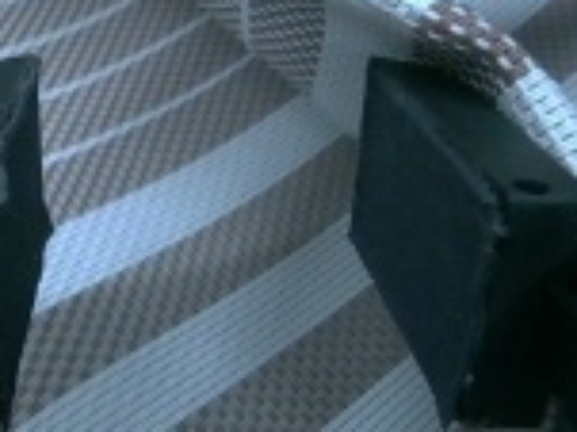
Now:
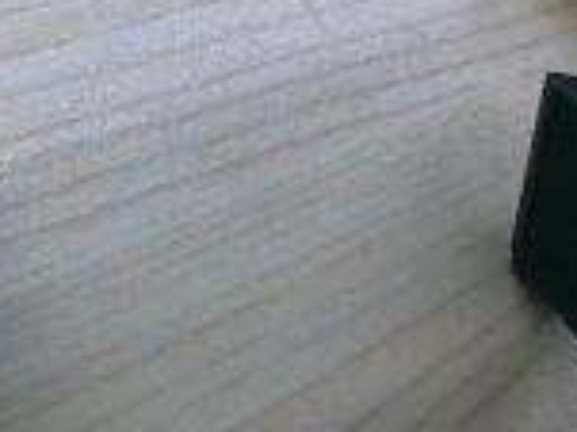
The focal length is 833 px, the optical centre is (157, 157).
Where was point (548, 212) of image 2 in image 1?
on the gripper
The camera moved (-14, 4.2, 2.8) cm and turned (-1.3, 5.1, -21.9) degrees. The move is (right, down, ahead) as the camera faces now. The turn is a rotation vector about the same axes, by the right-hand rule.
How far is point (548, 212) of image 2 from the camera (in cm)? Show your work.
Match in image 1: it moves with the camera, so can't triangulate
Depth by eye ≈ 8.7 cm
